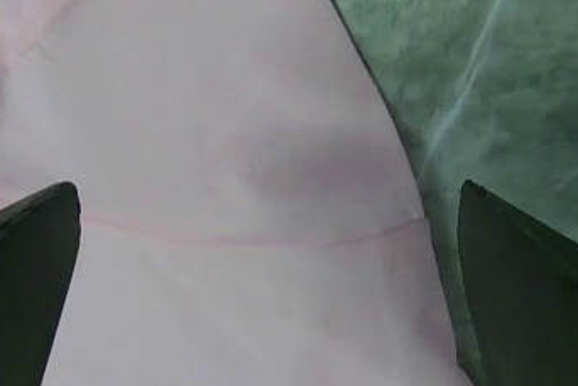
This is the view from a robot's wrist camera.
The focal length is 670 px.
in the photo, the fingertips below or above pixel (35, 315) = above
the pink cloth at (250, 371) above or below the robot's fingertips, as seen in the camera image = below
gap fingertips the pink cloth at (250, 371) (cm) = 9.7
